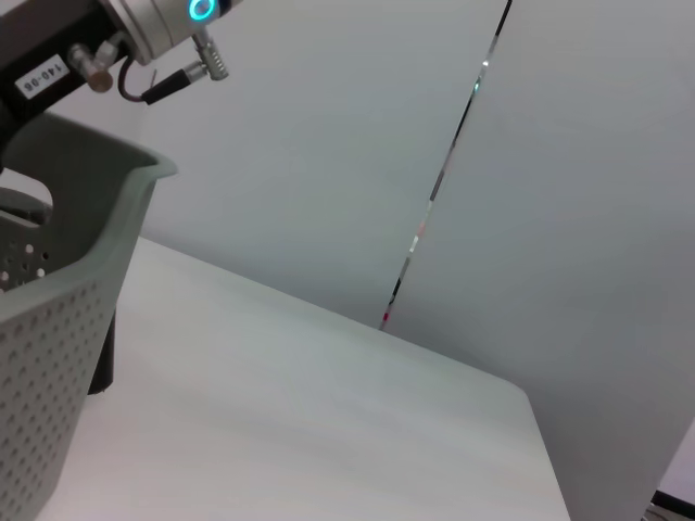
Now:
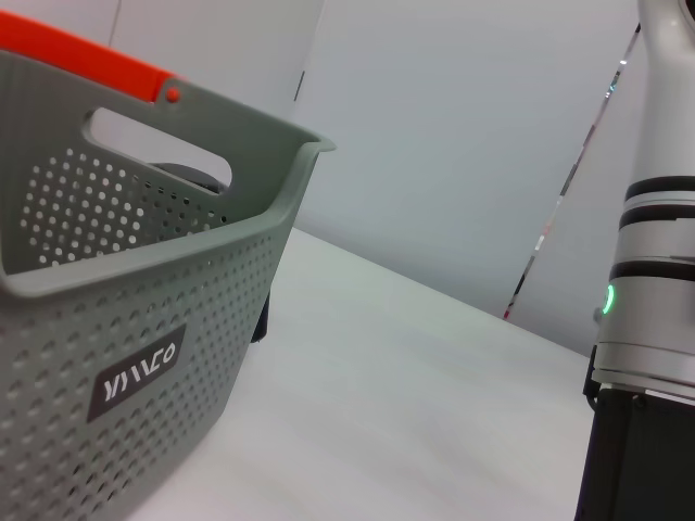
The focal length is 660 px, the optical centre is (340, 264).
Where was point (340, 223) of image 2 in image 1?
[207, 232]
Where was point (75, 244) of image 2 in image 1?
out of view
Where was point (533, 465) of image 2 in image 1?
[420, 493]
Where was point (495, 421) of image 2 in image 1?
[379, 447]
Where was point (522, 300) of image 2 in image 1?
[400, 304]
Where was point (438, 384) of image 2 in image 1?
[317, 411]
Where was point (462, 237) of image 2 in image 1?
[336, 242]
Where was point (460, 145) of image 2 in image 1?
[329, 148]
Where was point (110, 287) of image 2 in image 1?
out of view
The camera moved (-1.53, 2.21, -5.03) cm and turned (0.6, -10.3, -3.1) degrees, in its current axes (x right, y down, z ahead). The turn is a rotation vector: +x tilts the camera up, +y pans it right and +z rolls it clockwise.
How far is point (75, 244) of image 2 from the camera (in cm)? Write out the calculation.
Same point in image 1: out of view, so can't triangulate
Depth ≈ 47.0 cm
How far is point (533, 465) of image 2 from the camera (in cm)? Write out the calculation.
Same point in image 1: (420, 493)
Lens distortion: small
Corrected for the turn = (420, 493) rotated by (-0.6, 10.3, 3.1) degrees = (531, 517)
Parallax in y = 517 − 465 = 52 px
Pixels from centre = 517 − 264 = 253 px
Depth = (focal length × move down − pixels from centre × move ahead) / parallax = (660 × 2.21 − 253 × (-5.03)) / 52 = (1458.6 − (-1272.59)) / 52 = 2731.19 / 52 = 52.5 cm
